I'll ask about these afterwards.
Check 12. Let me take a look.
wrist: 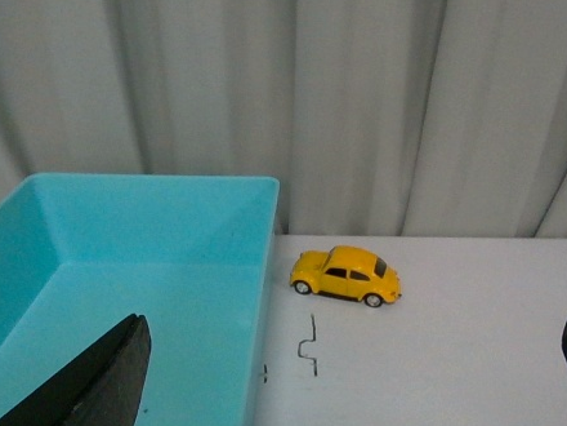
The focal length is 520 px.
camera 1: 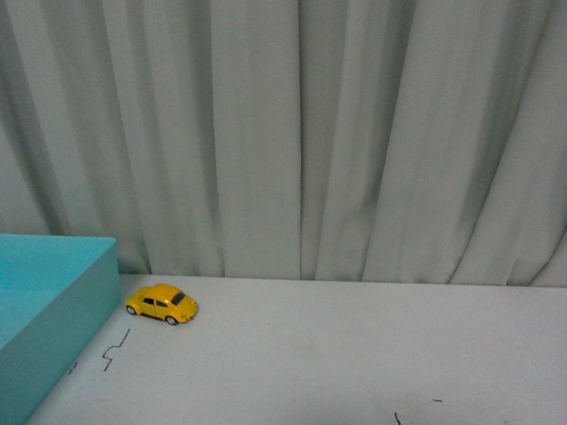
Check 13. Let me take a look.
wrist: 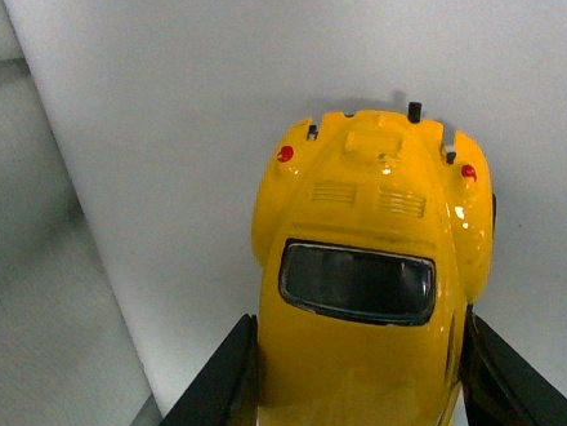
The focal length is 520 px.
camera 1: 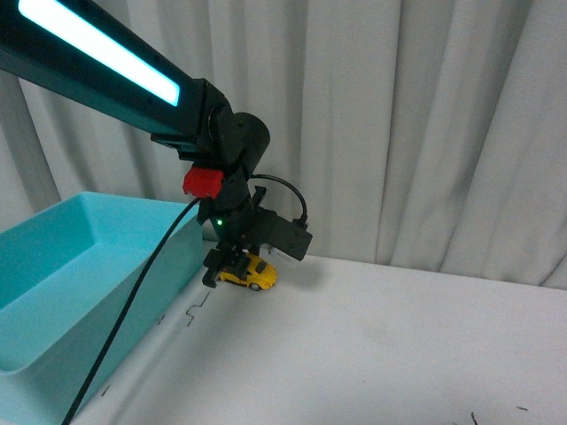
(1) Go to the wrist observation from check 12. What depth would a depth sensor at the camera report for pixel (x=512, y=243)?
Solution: 0.572 meters or so.
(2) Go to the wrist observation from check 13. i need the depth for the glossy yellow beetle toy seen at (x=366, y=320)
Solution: Roughly 0.081 meters.
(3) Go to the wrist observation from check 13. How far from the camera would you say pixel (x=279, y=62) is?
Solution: Looks like 0.107 meters.
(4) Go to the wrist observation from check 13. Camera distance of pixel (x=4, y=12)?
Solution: It's about 0.128 meters away.
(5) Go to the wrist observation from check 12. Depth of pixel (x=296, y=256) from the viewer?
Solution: 0.555 meters.
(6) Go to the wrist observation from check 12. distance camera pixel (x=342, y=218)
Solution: Its depth is about 0.578 meters.
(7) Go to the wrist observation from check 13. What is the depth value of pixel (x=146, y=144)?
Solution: Maybe 0.132 meters.
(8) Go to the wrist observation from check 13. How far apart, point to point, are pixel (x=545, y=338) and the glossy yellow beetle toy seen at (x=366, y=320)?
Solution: 0.062 meters
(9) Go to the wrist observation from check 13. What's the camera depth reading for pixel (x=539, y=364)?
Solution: That's 0.122 meters.
